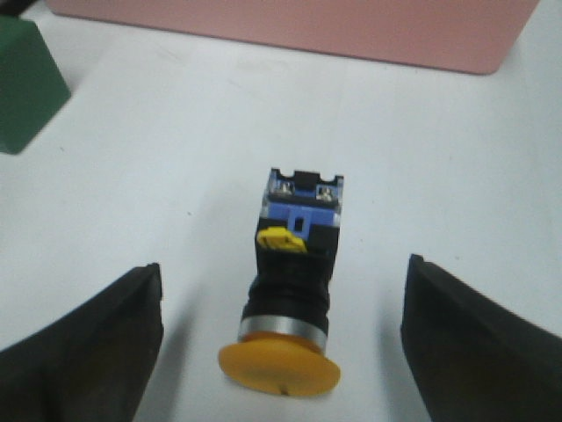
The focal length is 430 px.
**Quick sanity check: the spot at 262,52 more than 200 mm out from the camera? (Y/N)**
Y

**Quick sanity check: the spot at 183,379 more than 300 mm out from the camera? (Y/N)**
N

**Quick sanity check: the spot at 315,369 more than 200 mm out from the camera? (Y/N)**
N

**Quick sanity check: the spot at 289,24 more than 400 mm out from the camera? (Y/N)**
N

**Quick sanity check: the spot at 497,90 more than 300 mm out from the camera? (Y/N)**
N

